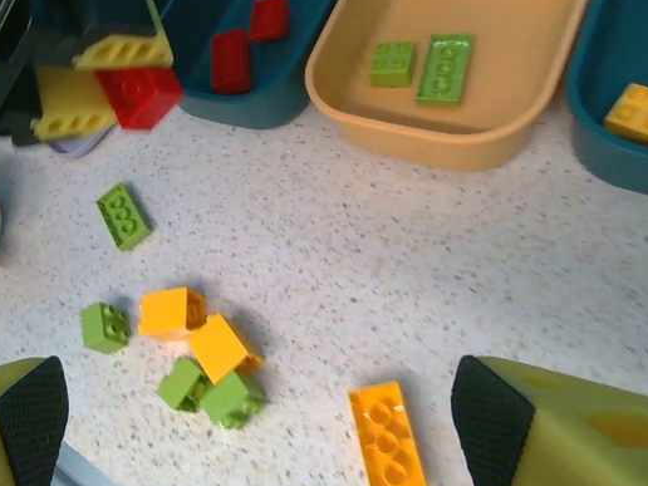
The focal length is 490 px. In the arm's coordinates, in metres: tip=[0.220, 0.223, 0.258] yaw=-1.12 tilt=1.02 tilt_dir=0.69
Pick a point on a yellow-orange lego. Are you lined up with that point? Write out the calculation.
Yellow-orange lego: at (391, 455)
Going straight down, the gripper lands at: (405, 443)
Gap right in the image ≈ -0.009 m
Gap up in the image ≈ -0.005 m
Image right, in the arm's axes = (cos(yaw), sin(yaw)) = (cos(-1.12), sin(-1.12)) = (0.436, -0.900)
Image up, in the arm's axes = (-sin(yaw), cos(yaw)) = (0.900, 0.436)
Move = gap right × image right + gap up × image up = -0.009 × (0.436, -0.900) + (-0.005) × (0.900, 0.436) = (-0.008, 0.006) m
Target = tip + move = (0.220, 0.223) + (-0.008, 0.006) = (0.212, 0.229) m
Distance to move = √((-0.008)² + 0.006²) = 0.010 m
Lined up (within 0.02 m)? 0.010 < 0.02, so yes
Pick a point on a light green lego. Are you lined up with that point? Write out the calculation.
Light green lego: at (441, 88)
Going straight down, the gripper lands at: (405, 443)
Gap right in the image ≈ 0.064 m
Gap up in the image ≈ 0.244 m
Image right, in the arm's axes = (cos(yaw), sin(yaw)) = (cos(-1.12), sin(-1.12)) = (0.436, -0.900)
Image up, in the arm's axes = (-sin(yaw), cos(yaw)) = (0.900, 0.436)
Move = gap right × image right + gap up × image up = 0.064 × (0.436, -0.900) + 0.244 × (0.900, 0.436) = (0.248, 0.049) m
Target = tip + move = (0.220, 0.223) + (0.248, 0.049) = (0.468, 0.272) m
Distance to move = √(0.248² + 0.049²) = 0.253 m
Lined up (within 0.02 m)? 0.253 ≥ 0.02, so no
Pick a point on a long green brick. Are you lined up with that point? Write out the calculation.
Long green brick: at (122, 216)
Going straight down, the gripper lands at: (405, 443)
Gap right in the image ≈ -0.224 m
Gap up in the image ≈ 0.193 m
Image right, in the arm's axes = (cos(yaw), sin(yaw)) = (cos(-1.12), sin(-1.12)) = (0.436, -0.900)
Image up, in the arm's axes = (-sin(yaw), cos(yaw)) = (0.900, 0.436)
Move = gap right × image right + gap up × image up = -0.224 × (0.436, -0.900) + 0.193 × (0.900, 0.436) = (0.076, 0.286) m
Target = tip + move = (0.220, 0.223) + (0.076, 0.286) = (0.296, 0.509) m
Distance to move = √(0.076² + 0.286²) = 0.296 m
Lined up (within 0.02 m)? 0.296 ≥ 0.02, so no
